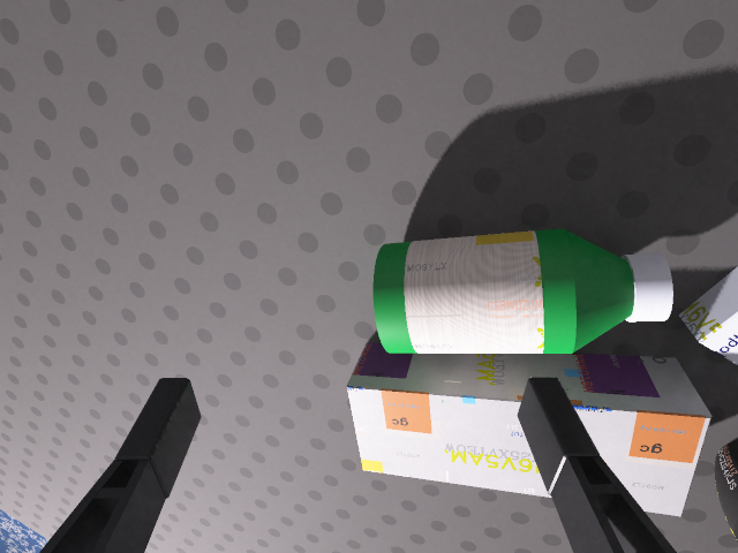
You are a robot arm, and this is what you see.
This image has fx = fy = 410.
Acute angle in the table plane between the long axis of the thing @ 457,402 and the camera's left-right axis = 8°
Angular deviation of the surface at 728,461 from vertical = 16°
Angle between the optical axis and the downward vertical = 31°
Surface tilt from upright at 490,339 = 74°
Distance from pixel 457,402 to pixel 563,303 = 3.3 inches
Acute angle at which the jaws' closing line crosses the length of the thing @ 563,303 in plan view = 12°
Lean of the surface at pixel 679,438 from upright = 90°
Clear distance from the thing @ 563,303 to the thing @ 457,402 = 0.8 inches
